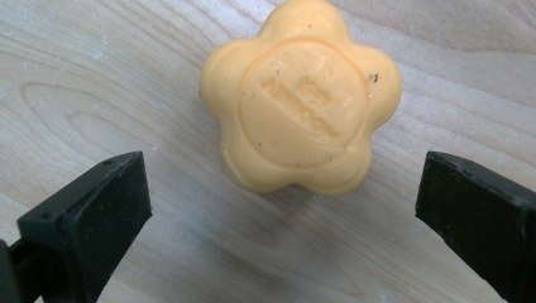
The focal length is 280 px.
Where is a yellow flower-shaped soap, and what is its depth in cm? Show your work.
Location: (302, 87)
Opposite edges: (222, 161), (381, 52)
Size in the image = √((381 − 222)² + (161 − 52)²) = 193 px
Physical size ≈ 5.6 cm
Distance = focal length × physical size / size in the image = 280 × 5.6 / 193 = 8.1 cm
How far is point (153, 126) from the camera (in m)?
0.115
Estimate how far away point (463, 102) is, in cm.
11.4
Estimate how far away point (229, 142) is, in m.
0.086
